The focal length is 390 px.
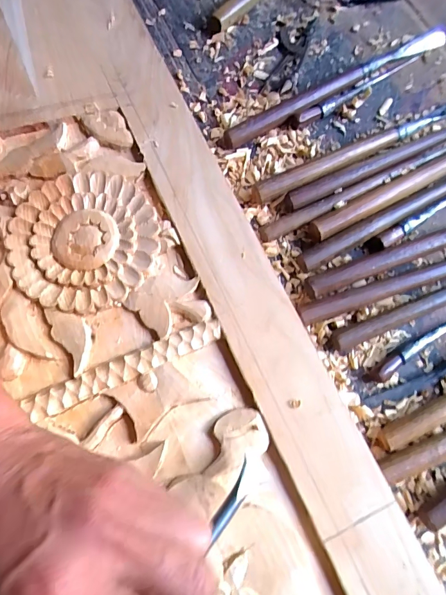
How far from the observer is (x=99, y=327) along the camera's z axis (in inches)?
10.55

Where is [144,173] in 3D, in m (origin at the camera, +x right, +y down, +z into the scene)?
(-0.061, -0.097, 0.301)

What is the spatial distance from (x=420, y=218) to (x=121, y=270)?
25.9 cm

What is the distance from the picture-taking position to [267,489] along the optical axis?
0.241 metres

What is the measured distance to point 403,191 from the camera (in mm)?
344

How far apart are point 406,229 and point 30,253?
304mm

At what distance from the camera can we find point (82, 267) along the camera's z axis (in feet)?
0.902

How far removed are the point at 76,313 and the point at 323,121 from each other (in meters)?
0.294

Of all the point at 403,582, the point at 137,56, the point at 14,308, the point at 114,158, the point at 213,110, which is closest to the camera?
the point at 403,582

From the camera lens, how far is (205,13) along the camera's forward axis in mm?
430

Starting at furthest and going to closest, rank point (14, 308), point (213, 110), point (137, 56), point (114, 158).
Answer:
point (213, 110) > point (137, 56) > point (114, 158) > point (14, 308)

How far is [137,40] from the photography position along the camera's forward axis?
1.104ft

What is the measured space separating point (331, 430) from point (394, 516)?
5.9cm

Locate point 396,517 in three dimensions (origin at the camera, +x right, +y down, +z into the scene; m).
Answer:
(0.103, 0.131, 0.231)

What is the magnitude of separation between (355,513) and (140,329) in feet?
0.576

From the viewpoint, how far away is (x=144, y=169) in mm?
300

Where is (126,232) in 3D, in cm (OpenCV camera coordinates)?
(-7.1, -4.7, 28.3)

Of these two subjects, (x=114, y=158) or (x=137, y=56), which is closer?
(x=114, y=158)

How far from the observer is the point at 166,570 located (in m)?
0.166

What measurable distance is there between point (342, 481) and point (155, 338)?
0.147 meters

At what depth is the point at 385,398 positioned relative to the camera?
30.1 centimetres

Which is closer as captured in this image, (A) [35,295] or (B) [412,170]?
(A) [35,295]
